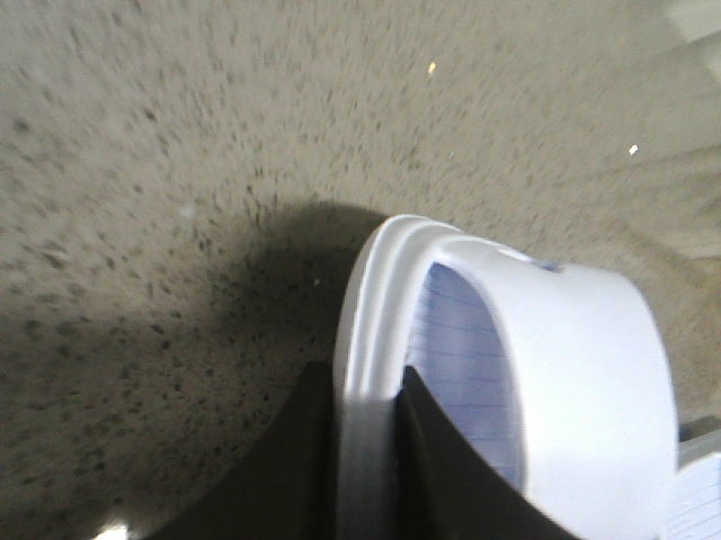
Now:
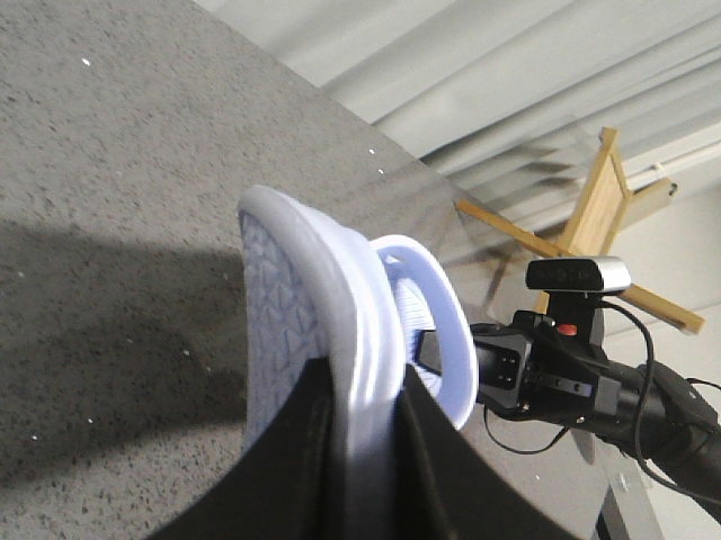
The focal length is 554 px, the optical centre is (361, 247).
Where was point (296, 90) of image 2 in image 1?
[673, 49]
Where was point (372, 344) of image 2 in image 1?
moved
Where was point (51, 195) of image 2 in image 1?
[517, 147]
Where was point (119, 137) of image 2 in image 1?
[557, 93]
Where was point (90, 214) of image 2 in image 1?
[539, 169]
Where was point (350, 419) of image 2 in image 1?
moved
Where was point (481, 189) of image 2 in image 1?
out of view
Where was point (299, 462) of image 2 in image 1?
on the gripper
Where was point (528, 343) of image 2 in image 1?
out of view
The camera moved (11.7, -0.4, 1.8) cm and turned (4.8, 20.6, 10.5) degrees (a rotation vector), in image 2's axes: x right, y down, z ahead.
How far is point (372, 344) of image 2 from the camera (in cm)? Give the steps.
Same point in image 1: it moved, so can't triangulate
Depth by eye ≈ 10.4 cm
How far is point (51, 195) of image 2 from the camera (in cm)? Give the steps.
Same point in image 1: (517, 147)
Lens distortion: small
Without the rotation = (517, 147) rotated by (-4.8, -20.6, -10.5) degrees = (298, 189)
Shift in x = 298 - 51 = 247 px
Pixels from centre = 298 - 361 = -63 px
Depth = (focal length × move right - pixels from centre × move ahead) / shift = (554 × 11.7 - (-63) × 1.8) / 247 = (6481.8 - (-113.4)) / 247 = 6595.2 / 247 = 26.7 cm
